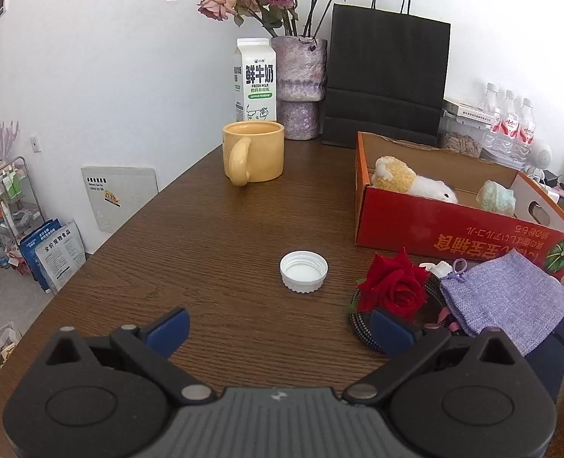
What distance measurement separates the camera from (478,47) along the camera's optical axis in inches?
18.42

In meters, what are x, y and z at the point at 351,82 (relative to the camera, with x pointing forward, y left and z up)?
(0.527, -0.146, 0.309)

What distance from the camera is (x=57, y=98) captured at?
802mm

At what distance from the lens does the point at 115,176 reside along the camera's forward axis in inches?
36.92

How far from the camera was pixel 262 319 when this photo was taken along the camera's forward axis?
0.215 metres

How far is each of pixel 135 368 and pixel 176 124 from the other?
84.5 cm

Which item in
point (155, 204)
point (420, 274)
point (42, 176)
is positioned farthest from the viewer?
point (42, 176)

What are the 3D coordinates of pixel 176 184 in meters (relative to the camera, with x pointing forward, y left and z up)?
(0.422, 0.166, 0.071)

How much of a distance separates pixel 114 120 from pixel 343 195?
33.70 inches

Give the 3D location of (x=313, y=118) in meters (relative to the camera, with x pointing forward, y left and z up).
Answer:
(0.605, -0.070, 0.250)

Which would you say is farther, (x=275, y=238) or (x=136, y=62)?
(x=136, y=62)

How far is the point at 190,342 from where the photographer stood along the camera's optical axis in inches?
7.62

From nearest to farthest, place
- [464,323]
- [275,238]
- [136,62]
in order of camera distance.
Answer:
[464,323], [275,238], [136,62]

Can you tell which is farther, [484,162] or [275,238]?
[484,162]

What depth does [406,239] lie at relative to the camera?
27.5cm

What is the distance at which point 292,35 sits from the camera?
0.489m

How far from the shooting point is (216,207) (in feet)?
1.181

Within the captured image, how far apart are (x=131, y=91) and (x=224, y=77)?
1.107 feet

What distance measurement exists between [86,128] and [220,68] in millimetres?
615

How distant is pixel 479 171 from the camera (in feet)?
1.349

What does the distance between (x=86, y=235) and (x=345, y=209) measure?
4.453 feet

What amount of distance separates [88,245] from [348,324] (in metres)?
1.467

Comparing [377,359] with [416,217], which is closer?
[377,359]
